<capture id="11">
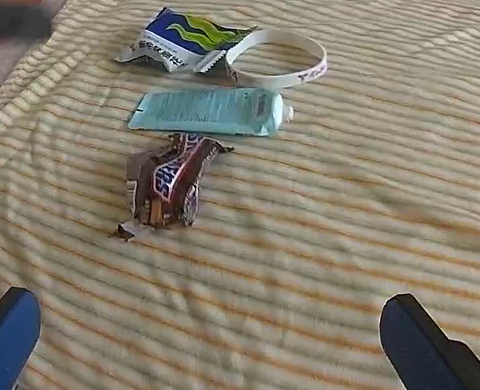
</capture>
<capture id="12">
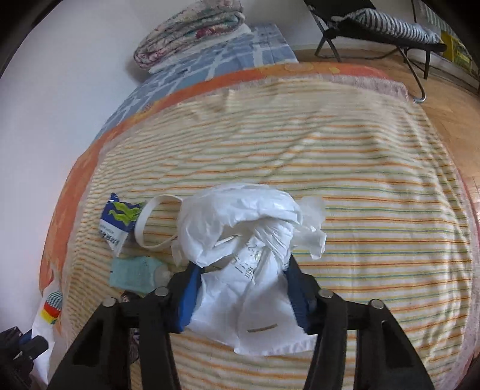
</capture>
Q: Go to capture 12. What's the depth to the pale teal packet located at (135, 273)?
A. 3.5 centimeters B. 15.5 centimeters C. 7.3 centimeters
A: B
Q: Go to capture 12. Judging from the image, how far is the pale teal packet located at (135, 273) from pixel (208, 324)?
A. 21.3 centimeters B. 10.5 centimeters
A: B
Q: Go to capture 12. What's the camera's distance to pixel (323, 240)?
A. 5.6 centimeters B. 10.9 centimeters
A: B
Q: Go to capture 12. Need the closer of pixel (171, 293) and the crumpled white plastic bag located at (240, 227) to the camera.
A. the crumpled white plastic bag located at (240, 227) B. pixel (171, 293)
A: B
